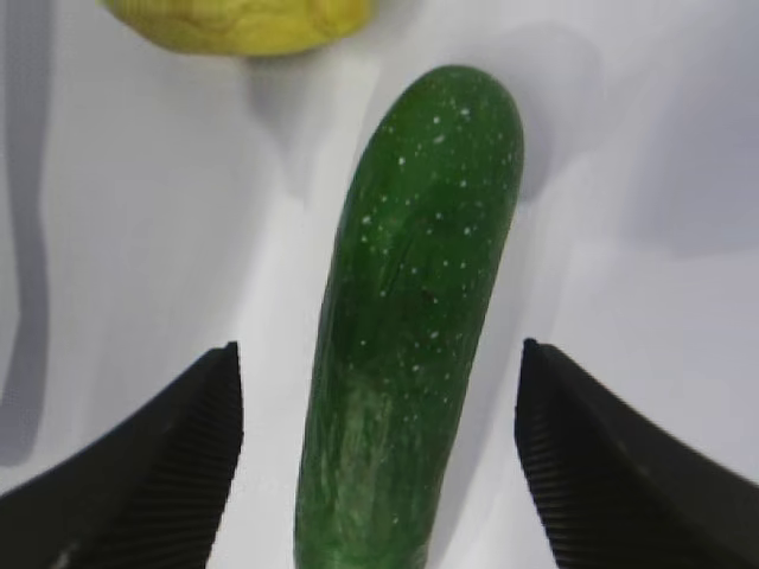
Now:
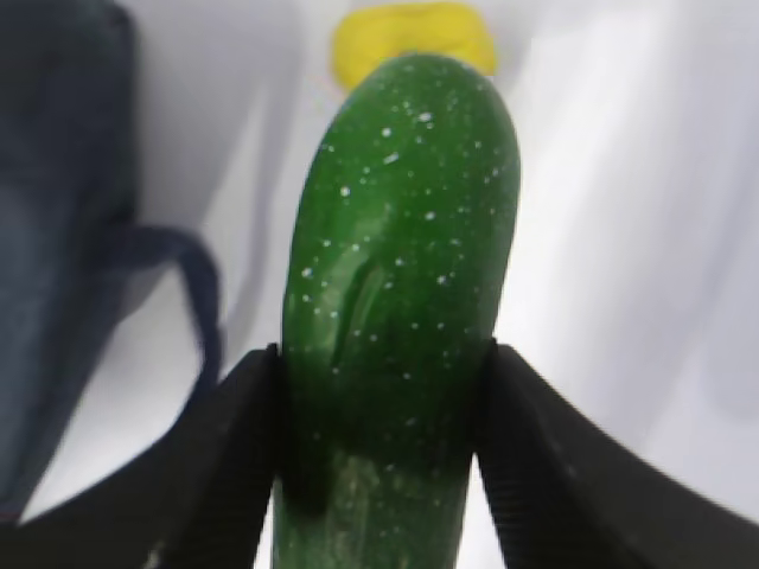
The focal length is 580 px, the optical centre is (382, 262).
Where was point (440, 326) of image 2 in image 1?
moved
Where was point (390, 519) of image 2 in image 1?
moved
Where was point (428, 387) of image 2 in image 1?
moved
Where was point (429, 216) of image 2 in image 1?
moved
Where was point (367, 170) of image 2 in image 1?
moved
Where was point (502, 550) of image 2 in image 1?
on the gripper
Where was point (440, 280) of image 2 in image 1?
moved
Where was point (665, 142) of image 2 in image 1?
[669, 90]
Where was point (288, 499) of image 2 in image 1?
moved
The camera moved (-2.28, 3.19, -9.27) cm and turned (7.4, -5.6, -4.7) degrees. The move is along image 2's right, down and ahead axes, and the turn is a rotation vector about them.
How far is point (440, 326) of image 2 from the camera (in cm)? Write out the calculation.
Match in image 1: it moved, so can't triangulate
Depth by eye ≈ 10.5 cm
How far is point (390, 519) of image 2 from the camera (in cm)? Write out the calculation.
Match in image 1: it moved, so can't triangulate
Depth by eye ≈ 11.0 cm
